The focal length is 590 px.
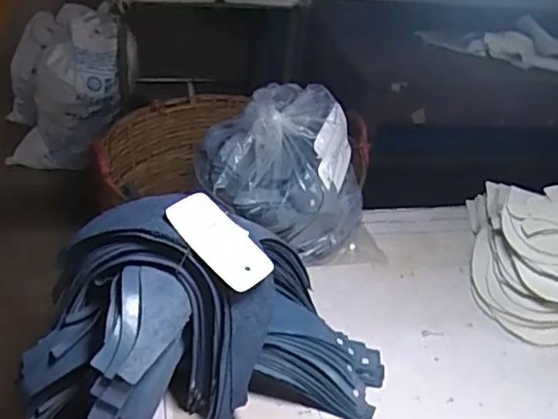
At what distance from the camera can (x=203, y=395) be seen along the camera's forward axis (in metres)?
0.582

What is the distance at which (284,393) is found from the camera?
611mm

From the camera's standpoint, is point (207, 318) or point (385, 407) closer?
point (207, 318)

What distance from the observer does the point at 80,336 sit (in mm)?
556

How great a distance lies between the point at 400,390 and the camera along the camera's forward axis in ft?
2.143

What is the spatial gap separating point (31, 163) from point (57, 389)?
2353 mm

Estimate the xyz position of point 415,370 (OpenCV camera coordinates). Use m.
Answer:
(0.159, 0.187, 0.679)

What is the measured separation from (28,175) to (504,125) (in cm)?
208.0

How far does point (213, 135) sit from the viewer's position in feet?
2.587

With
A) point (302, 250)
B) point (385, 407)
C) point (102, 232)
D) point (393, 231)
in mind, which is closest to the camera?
point (102, 232)

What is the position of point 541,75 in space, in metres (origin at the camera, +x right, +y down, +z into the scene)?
(0.858, -0.437, 1.915)

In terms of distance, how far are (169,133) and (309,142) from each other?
1244mm

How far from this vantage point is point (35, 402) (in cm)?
57.4

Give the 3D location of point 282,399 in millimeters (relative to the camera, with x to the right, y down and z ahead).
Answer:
(4, 200, 618)

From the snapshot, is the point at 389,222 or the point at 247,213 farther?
the point at 389,222

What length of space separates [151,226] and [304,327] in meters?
0.197

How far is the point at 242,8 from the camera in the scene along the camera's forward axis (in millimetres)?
2340

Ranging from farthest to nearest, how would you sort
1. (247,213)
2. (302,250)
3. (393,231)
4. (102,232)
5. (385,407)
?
(393,231) > (302,250) > (247,213) > (385,407) > (102,232)

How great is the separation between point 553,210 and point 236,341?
454mm

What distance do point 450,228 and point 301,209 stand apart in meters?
0.330

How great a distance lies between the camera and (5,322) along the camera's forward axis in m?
1.908

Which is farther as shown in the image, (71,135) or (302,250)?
(71,135)

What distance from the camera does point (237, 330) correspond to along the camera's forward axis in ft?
1.748
